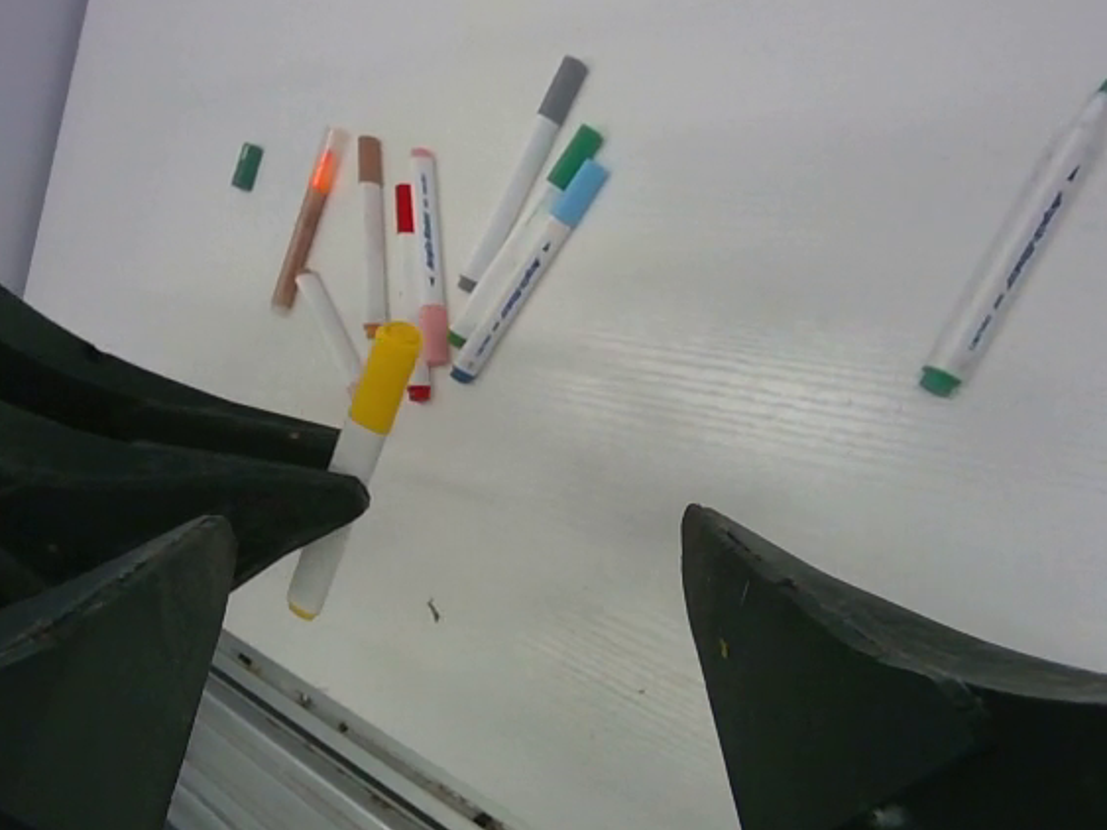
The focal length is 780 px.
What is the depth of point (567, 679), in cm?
33.9
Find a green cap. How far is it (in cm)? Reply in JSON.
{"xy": [584, 144], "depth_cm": 35.9}
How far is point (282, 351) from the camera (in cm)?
48.7
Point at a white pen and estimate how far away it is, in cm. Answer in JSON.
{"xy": [571, 205], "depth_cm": 35.9}
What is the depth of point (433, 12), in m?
0.44
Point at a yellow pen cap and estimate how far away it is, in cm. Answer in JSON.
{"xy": [396, 343], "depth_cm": 20.0}
